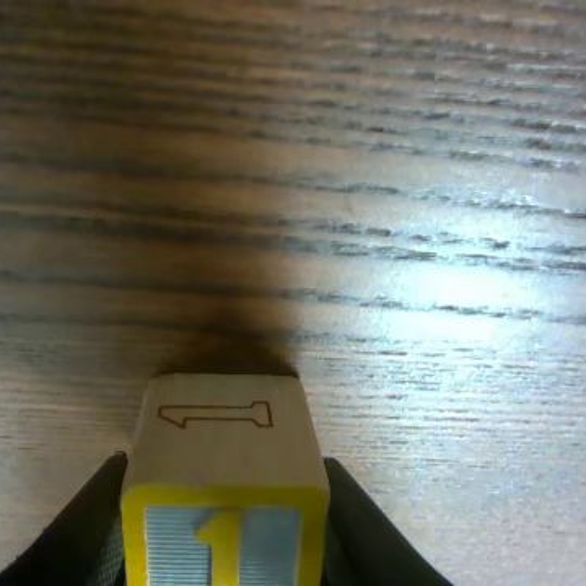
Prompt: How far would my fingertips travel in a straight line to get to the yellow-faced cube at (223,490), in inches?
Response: 0.9

